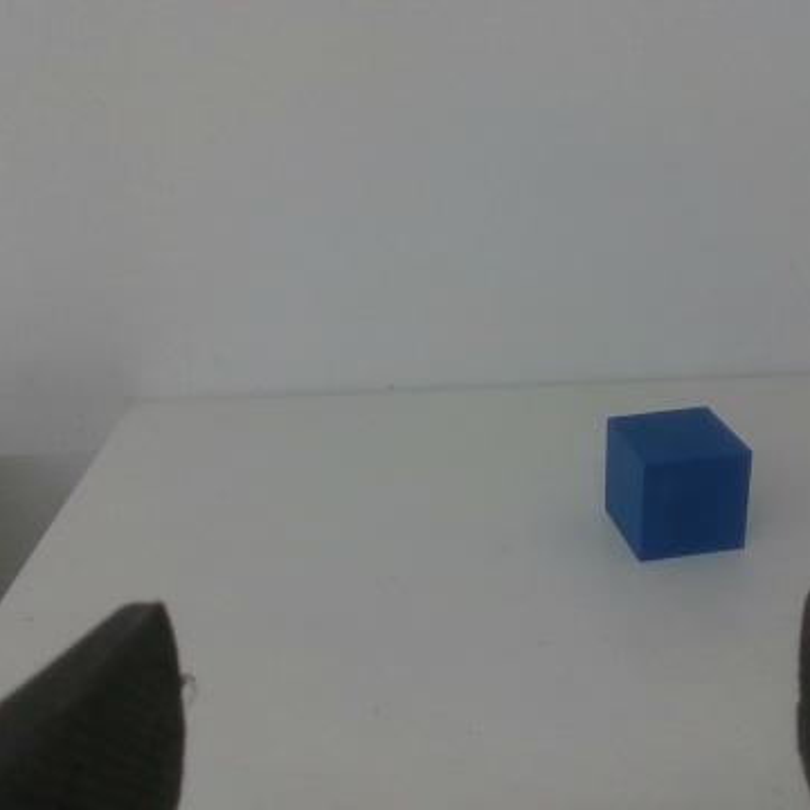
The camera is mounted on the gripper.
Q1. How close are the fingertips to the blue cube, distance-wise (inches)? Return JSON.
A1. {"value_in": 13.2}

